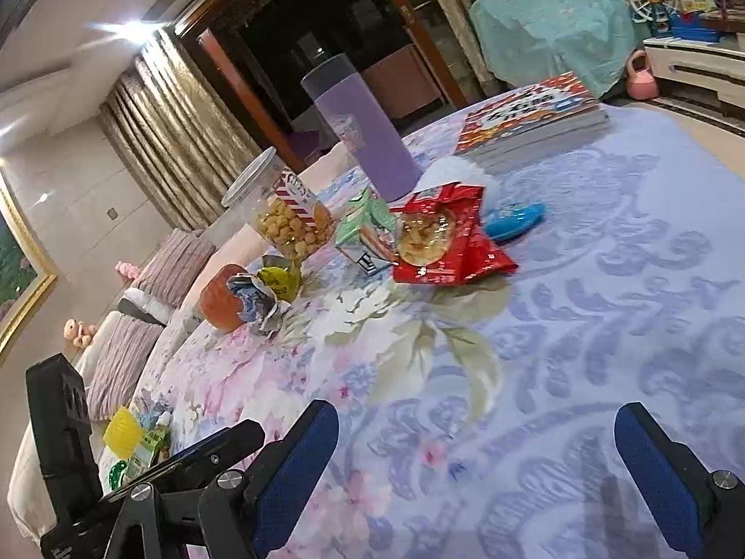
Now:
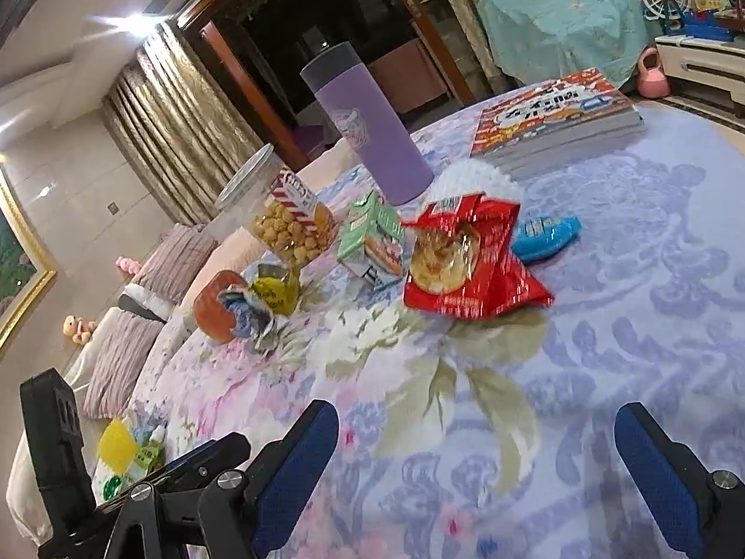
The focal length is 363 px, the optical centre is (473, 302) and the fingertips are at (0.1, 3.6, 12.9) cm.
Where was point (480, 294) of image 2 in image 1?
[455, 264]
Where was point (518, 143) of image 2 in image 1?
[496, 142]
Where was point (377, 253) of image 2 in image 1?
[371, 241]
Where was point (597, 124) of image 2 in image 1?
[566, 123]
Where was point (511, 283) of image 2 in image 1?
[481, 255]
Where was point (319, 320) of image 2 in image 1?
[318, 303]
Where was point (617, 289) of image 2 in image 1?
[571, 257]
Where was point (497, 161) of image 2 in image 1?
[477, 158]
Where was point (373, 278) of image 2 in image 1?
[367, 263]
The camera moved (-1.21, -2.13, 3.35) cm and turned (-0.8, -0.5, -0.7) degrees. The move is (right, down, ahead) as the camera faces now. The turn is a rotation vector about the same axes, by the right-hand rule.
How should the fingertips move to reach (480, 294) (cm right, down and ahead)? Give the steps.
Same point in image 1: (455, 264)
Lens distortion: small
Without the rotation = (455, 264) rotated by (0.8, 0.5, 0.7) degrees = (459, 259)
Disparity in y = 259 - 294 = -35 px
Pixels from centre = 259 - 302 = -43 px
Depth = (focal length · move down - pixels from centre · move ahead) / disparity = (363 · (-2.13) - (-43) · 3.35) / (-35) = (-773.19 - (-144.05)) / (-35) = -629.14 / (-35) = 18.0 cm
Right of the camera = (x - centre x) · depth / focal length = (480 - 473) · 18.0 / 363 = 0.3 cm
Down from the camera = (y - centre y) · depth / focal length = (294 - 302) · 18.0 / 363 = -0.4 cm
Offset = (right, down, depth) - fingertips = (0.3, -0.4, 18.0) - (0.1, 3.6, 12.9) = (0.2, -4.0, 5.1) cm
Between the fingers? no
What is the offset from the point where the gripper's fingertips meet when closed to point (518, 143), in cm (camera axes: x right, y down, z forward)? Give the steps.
Same point in image 1: (496, 142)
Lens distortion: too large to triangulate
Estimated depth ≈ 29.0 cm
Right of the camera ≈ 3.9 cm
Down from the camera ≈ -13.8 cm
Offset = (right, down, depth) - fingertips = (3.9, -13.8, 29.0) - (0.1, 3.6, 12.9) = (3.8, -17.4, 16.1) cm
Between the fingers? no
